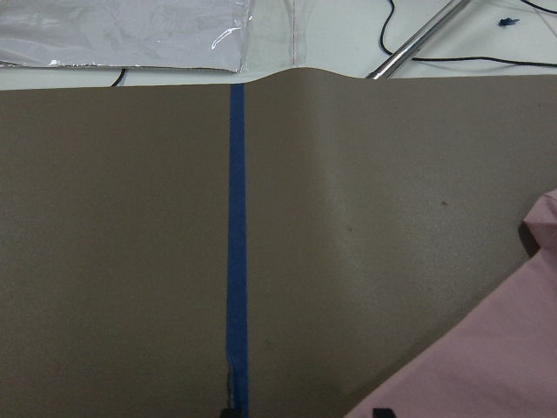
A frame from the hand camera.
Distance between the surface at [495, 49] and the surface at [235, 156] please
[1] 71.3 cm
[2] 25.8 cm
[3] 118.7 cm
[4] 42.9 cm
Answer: [4]
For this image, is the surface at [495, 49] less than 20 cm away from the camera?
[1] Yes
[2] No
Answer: [2]
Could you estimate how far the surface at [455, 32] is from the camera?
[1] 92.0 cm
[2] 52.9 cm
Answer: [2]
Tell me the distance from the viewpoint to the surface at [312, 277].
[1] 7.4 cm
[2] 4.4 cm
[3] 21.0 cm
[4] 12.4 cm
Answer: [3]
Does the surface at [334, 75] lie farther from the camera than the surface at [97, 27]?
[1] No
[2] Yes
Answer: [1]
